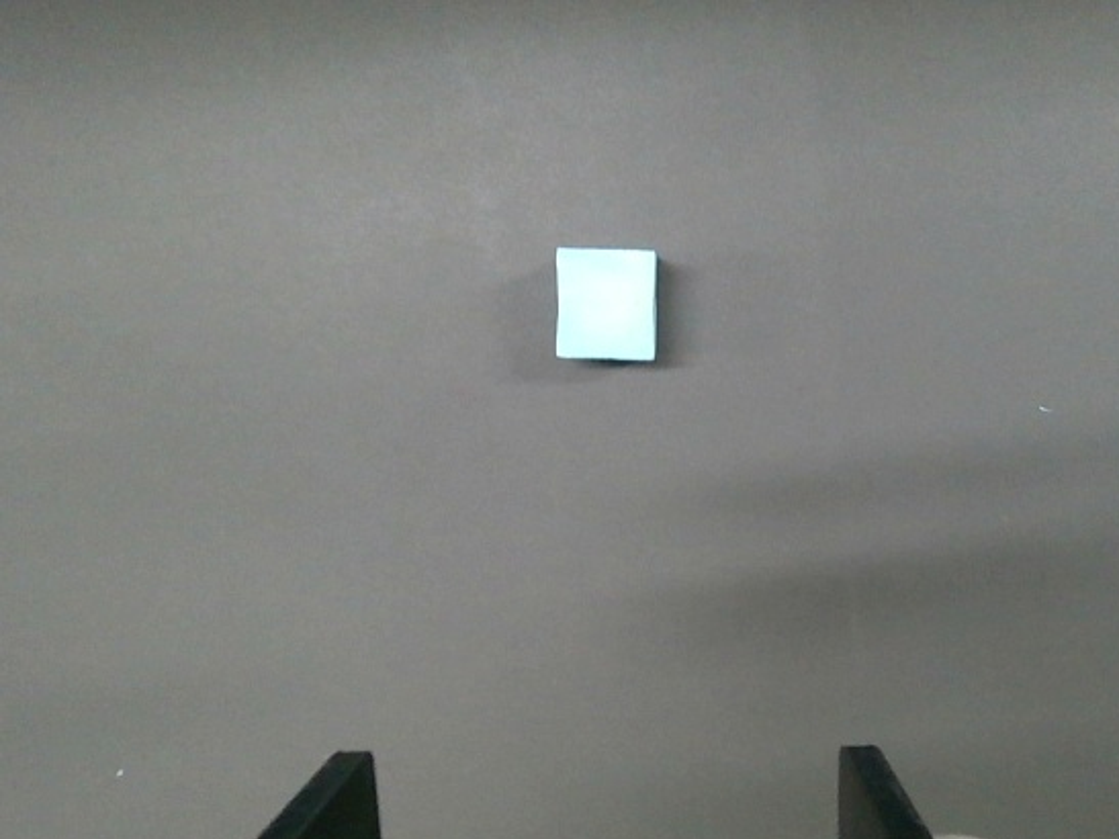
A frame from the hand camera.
| the blue block @ column 606, row 285 grasp width | 55 millimeters. |
